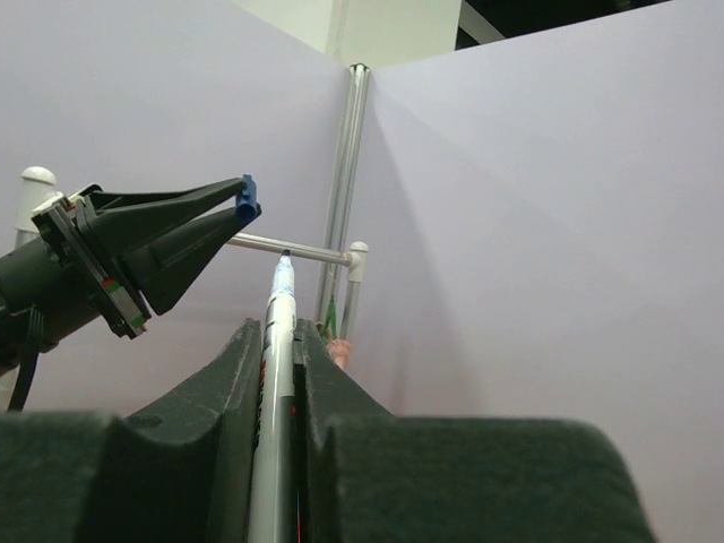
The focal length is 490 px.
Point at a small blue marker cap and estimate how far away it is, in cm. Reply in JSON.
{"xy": [246, 200], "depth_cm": 25.7}
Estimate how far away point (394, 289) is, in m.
0.871
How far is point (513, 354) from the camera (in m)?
0.716
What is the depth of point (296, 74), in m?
0.862
